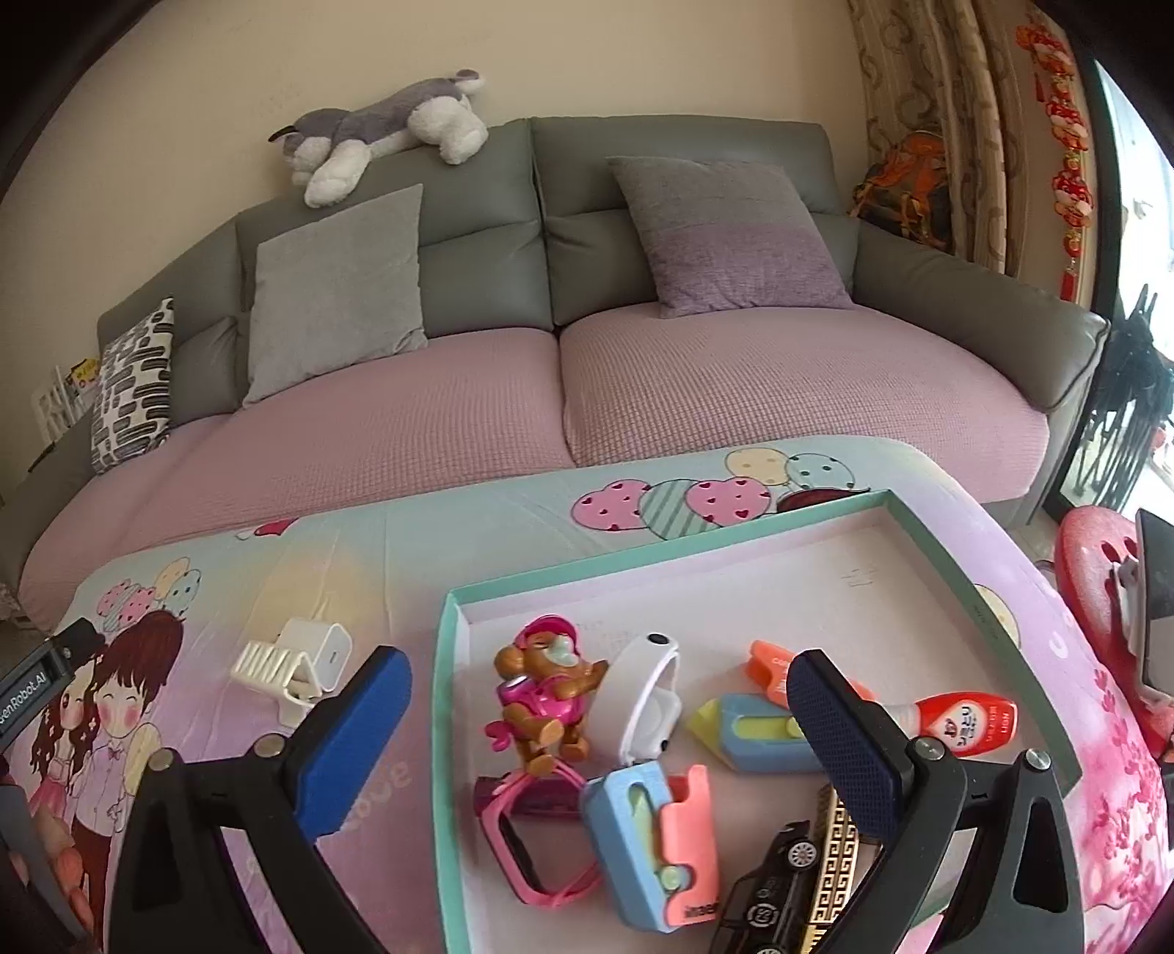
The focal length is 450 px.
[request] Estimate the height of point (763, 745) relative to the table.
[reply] 0.023 m
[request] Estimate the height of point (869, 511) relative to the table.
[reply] 0.024 m
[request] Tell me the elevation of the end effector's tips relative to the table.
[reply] 0.097 m
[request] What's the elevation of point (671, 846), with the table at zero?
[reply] 0.033 m
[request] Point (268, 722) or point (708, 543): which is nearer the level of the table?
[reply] point (268, 722)
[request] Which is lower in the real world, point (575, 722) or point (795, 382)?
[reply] point (795, 382)
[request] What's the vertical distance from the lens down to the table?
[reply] 0.209 m
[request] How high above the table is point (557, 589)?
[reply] 0.016 m
